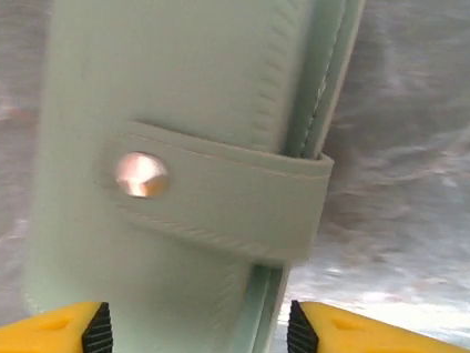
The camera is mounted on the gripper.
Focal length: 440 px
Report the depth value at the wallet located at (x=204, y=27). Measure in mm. Maybe 80 mm.
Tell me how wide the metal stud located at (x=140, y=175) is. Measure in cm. Close to 1.1 cm.
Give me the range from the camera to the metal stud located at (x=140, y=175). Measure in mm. It's 88 mm away.
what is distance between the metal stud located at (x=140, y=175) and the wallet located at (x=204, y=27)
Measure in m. It comes to 0.031 m.
